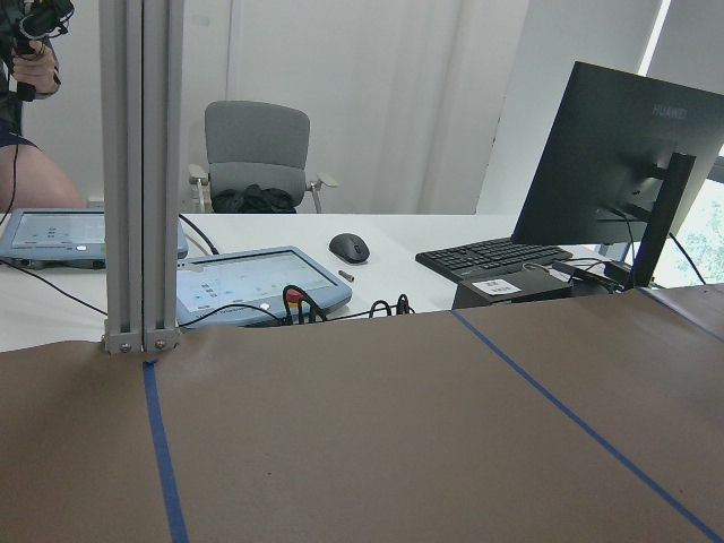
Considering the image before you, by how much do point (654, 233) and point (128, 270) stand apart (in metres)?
0.92

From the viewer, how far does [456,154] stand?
2.38 meters

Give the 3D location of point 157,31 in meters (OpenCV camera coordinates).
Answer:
(-0.165, -0.196, 0.423)

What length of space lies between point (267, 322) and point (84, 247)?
14.46 inches

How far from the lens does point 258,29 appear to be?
89.17 inches

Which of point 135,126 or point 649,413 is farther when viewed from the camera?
point 649,413

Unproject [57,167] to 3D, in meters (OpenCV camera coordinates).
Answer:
(-0.697, -0.242, 1.198)

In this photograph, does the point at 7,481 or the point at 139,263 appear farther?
the point at 139,263

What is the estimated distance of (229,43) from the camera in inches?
88.22

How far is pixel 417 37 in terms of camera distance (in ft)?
8.13

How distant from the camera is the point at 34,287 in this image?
2.610ft

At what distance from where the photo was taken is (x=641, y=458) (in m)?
0.50

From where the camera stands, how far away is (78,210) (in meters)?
1.03

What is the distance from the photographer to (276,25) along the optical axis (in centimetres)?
228.9

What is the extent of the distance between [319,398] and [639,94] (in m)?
0.78

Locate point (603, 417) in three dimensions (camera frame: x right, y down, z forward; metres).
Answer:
(0.255, 0.153, 0.555)

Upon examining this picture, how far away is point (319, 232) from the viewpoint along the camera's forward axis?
3.984 feet

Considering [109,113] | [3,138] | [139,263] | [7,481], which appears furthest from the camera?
[3,138]

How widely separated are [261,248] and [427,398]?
62.2 cm

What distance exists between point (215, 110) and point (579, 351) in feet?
5.87

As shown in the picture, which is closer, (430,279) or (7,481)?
(7,481)

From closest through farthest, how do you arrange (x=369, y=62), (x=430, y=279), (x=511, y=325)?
1. (x=511, y=325)
2. (x=430, y=279)
3. (x=369, y=62)

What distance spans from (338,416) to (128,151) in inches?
11.78
